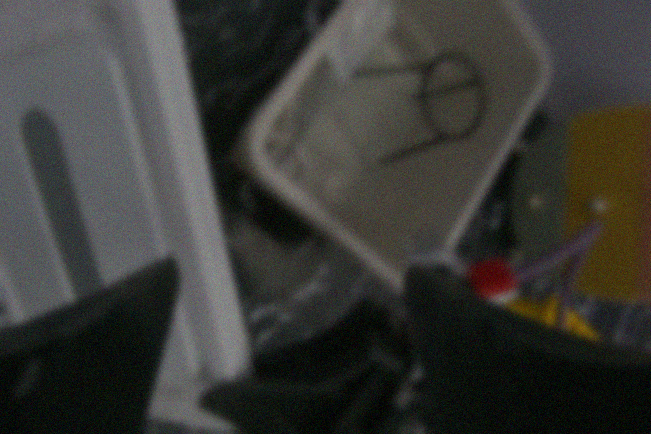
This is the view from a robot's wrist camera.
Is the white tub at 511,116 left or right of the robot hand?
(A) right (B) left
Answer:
A
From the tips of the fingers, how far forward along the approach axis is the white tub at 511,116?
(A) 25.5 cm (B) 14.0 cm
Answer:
A
